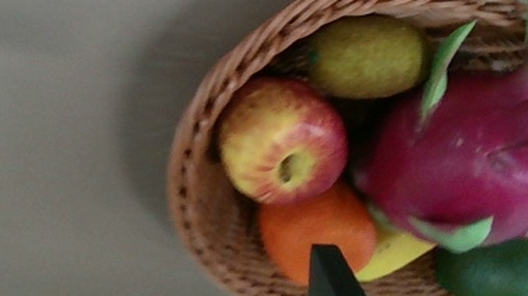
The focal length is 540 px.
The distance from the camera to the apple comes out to 27.6 centimeters.
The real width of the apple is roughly 6.8 centimeters.
